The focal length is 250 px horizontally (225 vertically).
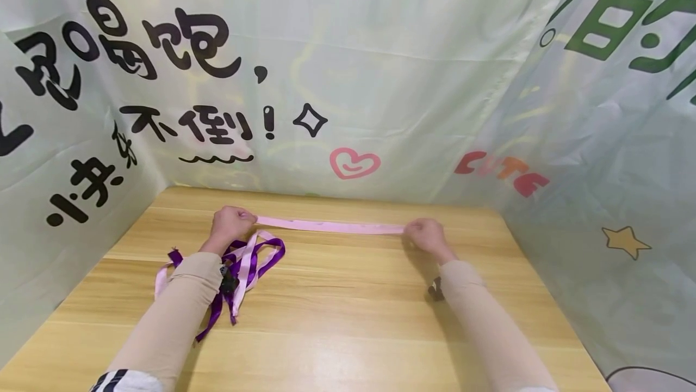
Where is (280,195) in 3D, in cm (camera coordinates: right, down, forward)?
(-19.1, -0.2, 77.4)

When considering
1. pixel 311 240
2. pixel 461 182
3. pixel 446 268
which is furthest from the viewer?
pixel 461 182

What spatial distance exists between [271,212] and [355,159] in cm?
30.8

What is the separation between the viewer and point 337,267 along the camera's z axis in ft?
1.927

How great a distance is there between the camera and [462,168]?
65.4 centimetres

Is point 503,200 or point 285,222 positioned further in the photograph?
point 503,200

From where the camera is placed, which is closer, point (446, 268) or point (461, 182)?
point (446, 268)

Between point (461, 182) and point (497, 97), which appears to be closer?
point (497, 97)

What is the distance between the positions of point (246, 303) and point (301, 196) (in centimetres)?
36.8

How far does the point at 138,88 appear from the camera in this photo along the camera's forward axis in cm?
49.9

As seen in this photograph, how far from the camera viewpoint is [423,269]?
1.969 feet

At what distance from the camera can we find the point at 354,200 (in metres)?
0.790

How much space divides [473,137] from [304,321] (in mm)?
559

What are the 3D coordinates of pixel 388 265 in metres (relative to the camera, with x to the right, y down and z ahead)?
(0.108, 0.184, 0.606)

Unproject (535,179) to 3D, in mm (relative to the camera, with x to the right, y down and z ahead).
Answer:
(471, -45, 624)

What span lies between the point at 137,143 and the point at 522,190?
0.962 meters

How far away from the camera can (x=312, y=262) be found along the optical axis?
589 mm

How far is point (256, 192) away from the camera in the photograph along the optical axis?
0.764 meters

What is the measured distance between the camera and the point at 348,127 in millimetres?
542

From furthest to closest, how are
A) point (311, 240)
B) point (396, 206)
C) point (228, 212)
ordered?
point (396, 206), point (311, 240), point (228, 212)

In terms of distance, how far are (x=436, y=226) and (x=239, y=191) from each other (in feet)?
1.839

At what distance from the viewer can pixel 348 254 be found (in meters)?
0.617

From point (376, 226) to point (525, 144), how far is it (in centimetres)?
41.2
